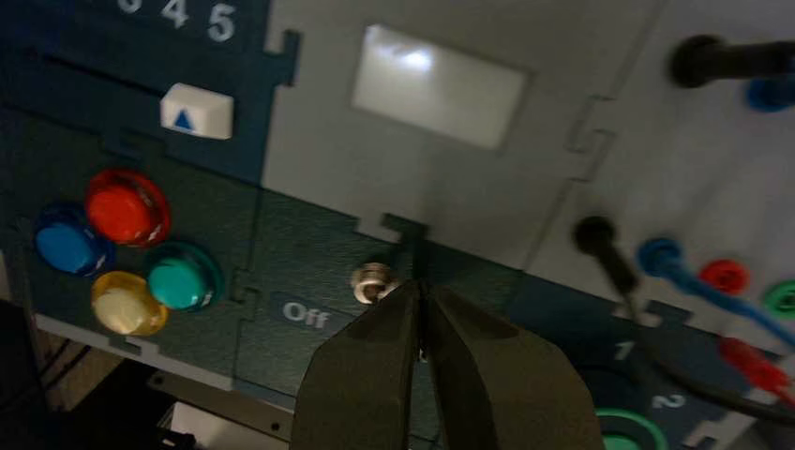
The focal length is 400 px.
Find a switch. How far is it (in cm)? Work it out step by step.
Pixel: (194, 108)
Edge pixels: (192, 134), (203, 89)
Size in the image = √((203 − 192)² + (134 − 89)²) = 46 px
Actual size ≈ 1.5 cm
Distance from the camera = focal length × actual size / size in the image = 400 × 1.5 / 46 = 13.0 cm
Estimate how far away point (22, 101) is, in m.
0.14
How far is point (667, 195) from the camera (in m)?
0.13
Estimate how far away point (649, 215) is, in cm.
13.0
